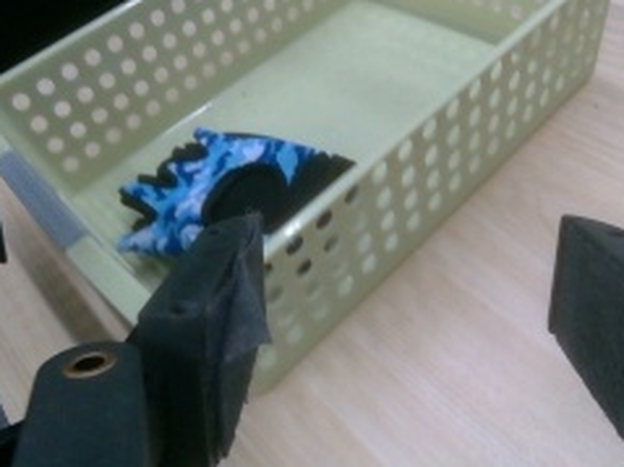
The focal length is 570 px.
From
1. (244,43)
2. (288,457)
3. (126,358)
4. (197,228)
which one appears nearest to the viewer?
(126,358)

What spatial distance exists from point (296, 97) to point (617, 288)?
1.020 ft

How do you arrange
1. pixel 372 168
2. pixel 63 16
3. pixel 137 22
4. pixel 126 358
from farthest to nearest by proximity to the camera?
1. pixel 63 16
2. pixel 137 22
3. pixel 372 168
4. pixel 126 358

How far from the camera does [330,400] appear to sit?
245 mm

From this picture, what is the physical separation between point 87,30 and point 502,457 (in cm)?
29.9

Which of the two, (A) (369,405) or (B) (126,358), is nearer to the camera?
(B) (126,358)

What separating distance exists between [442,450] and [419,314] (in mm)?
60

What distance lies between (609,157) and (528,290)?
0.092 metres

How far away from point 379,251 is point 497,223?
68mm

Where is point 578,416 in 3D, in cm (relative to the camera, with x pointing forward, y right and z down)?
(21.4, 10.4, 7.1)

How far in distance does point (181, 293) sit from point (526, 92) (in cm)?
23.5

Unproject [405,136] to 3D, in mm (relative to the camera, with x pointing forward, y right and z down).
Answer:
(213, 36, -37)

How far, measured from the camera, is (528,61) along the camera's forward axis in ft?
0.816

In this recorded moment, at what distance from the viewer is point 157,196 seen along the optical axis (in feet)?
0.995

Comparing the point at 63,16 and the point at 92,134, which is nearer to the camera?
the point at 92,134

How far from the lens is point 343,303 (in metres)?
0.254

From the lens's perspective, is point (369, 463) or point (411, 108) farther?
point (411, 108)

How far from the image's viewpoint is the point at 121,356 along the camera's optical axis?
2.78 inches

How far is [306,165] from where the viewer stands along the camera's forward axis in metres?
0.295

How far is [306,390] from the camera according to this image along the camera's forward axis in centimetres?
25.0

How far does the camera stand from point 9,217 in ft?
1.204

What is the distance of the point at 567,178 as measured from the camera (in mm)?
281

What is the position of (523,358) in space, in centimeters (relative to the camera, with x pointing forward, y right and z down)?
(23.3, 8.9, 5.3)
